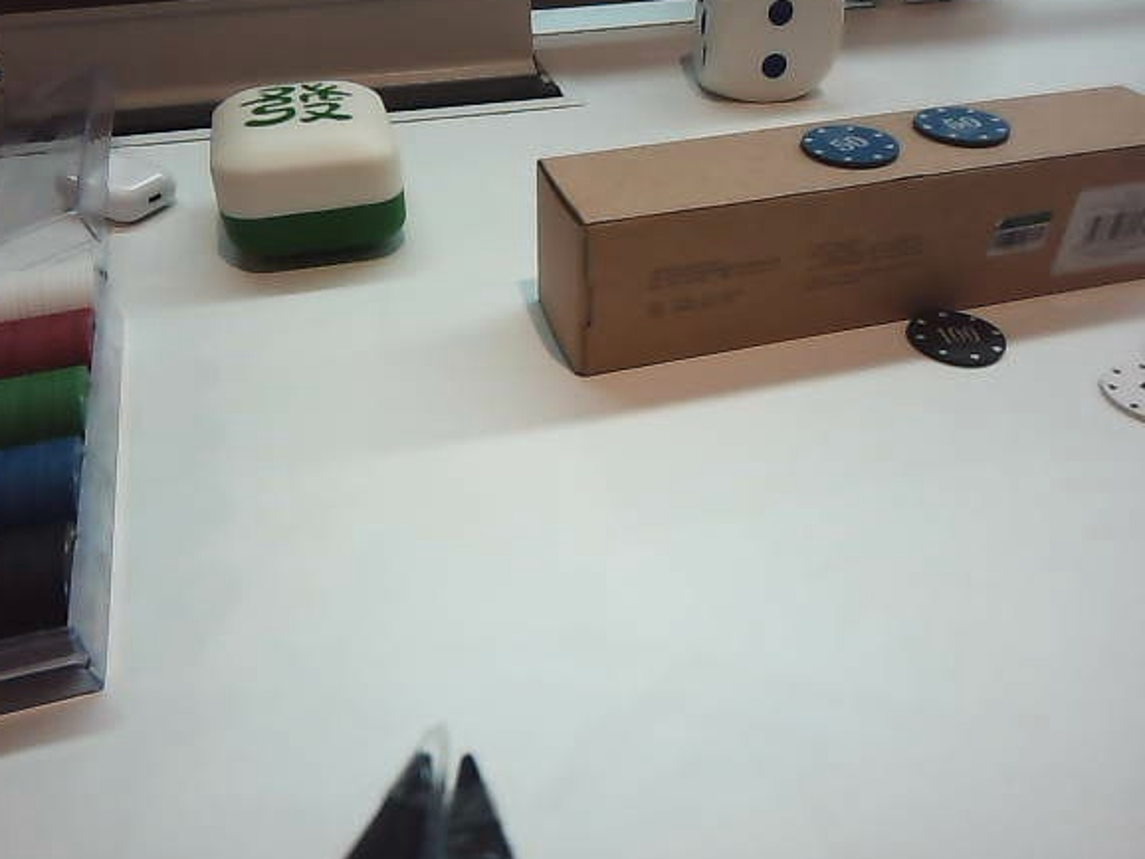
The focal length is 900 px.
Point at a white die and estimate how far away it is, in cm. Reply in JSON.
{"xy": [769, 8], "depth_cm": 55.8}
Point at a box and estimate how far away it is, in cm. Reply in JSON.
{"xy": [724, 242], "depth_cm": 34.5}
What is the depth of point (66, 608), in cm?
23.9
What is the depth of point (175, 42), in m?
0.62
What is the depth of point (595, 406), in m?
0.35
